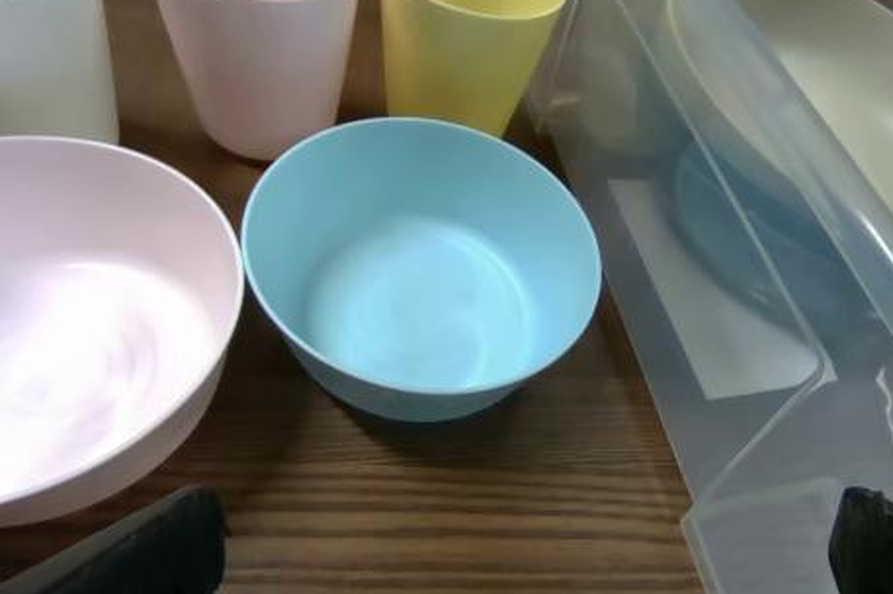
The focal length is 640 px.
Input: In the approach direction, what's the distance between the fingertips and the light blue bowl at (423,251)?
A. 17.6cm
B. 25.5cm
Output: A
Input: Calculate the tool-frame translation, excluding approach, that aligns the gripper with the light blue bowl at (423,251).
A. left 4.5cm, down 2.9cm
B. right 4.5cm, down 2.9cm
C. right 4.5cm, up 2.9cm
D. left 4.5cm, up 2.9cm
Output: A
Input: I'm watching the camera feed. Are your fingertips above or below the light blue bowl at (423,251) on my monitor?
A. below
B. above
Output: A
